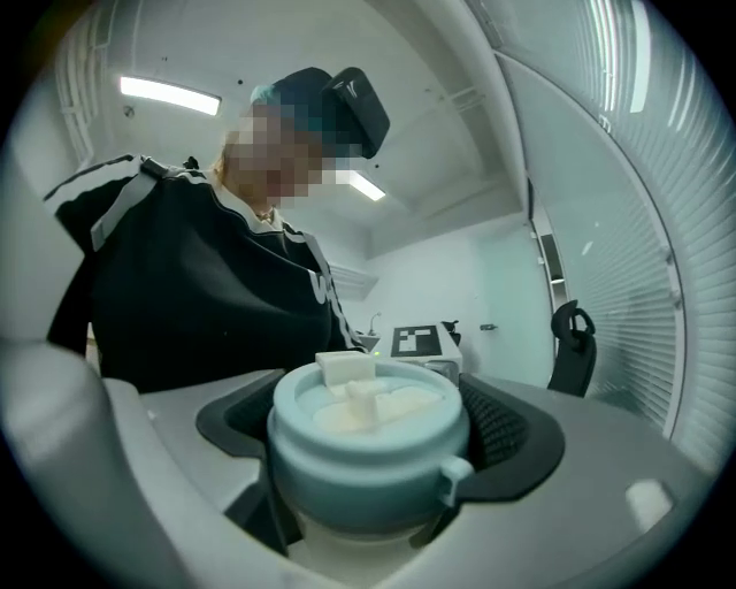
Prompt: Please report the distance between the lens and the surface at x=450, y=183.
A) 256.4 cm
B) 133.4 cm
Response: A

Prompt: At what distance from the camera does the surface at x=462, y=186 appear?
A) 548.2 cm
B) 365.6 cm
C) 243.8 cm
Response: C

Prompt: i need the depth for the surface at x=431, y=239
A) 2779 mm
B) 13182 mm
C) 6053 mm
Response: A

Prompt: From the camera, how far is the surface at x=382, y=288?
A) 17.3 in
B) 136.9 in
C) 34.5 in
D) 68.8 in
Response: B

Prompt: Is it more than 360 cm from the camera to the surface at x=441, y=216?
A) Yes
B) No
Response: B

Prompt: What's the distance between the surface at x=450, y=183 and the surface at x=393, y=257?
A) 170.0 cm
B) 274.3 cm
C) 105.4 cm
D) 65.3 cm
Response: A

